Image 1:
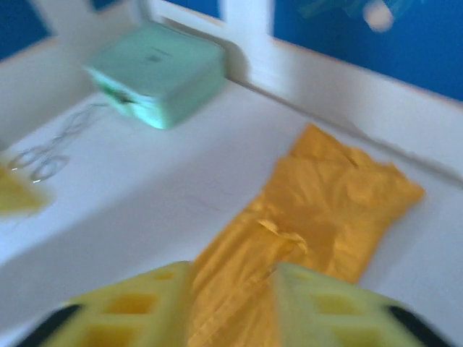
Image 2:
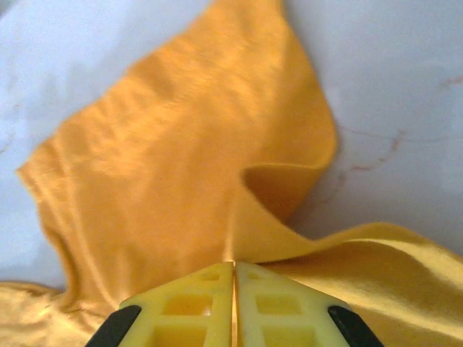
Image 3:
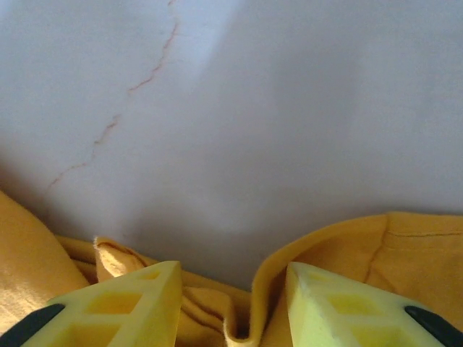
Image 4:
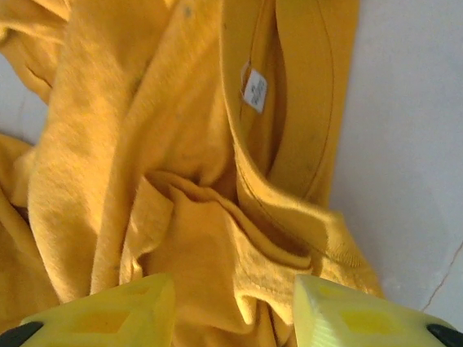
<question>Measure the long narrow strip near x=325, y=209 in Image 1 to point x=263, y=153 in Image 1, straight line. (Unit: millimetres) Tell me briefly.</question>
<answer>That's roughly 161mm.</answer>
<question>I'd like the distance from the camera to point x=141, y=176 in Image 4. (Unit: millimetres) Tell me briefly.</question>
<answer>About 161mm from the camera.</answer>
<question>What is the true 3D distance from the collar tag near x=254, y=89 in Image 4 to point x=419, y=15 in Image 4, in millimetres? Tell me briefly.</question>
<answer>Best guess: 72mm.</answer>
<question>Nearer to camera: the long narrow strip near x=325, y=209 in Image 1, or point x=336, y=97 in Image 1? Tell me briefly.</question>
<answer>The long narrow strip near x=325, y=209 in Image 1 is closest.</answer>
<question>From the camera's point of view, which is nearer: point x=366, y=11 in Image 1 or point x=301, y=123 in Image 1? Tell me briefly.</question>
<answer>Point x=366, y=11 in Image 1, I think.</answer>
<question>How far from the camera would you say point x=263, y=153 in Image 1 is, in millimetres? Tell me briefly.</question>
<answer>Estimated at 556mm.</answer>
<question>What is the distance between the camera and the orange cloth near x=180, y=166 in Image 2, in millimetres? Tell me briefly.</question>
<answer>114mm.</answer>
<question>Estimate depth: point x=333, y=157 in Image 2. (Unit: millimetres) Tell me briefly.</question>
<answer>Point x=333, y=157 in Image 2 sits about 89mm away.</answer>
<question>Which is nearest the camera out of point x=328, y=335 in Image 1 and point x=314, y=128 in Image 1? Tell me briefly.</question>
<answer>That's point x=328, y=335 in Image 1.</answer>
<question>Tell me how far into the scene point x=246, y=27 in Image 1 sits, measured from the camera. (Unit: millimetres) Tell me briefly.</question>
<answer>About 590mm.</answer>
